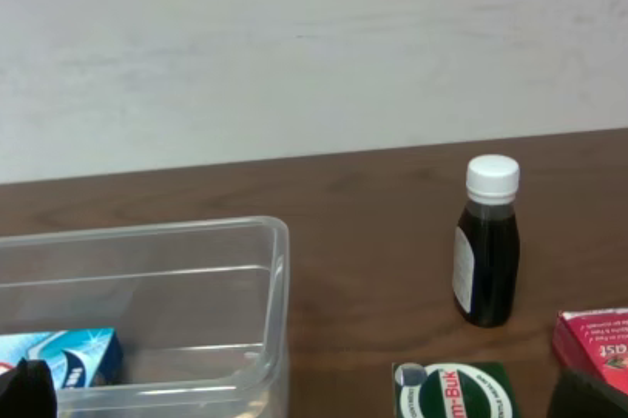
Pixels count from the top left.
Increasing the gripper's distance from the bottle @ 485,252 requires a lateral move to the left.
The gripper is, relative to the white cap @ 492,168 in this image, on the left.
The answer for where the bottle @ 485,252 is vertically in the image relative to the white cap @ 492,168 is down.
